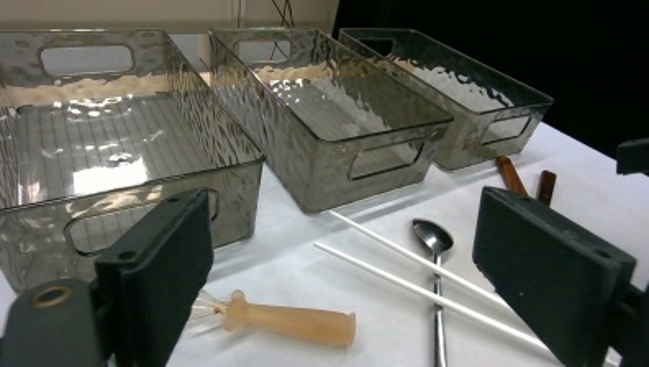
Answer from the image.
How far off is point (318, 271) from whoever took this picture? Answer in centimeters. About 26.4 centimeters.
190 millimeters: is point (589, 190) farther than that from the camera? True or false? True.
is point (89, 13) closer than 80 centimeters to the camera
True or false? False.
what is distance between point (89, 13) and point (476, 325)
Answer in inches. About 50.4 inches.
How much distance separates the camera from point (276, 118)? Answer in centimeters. About 31.3 centimeters.
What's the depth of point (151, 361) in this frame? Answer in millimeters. About 65 millimeters.
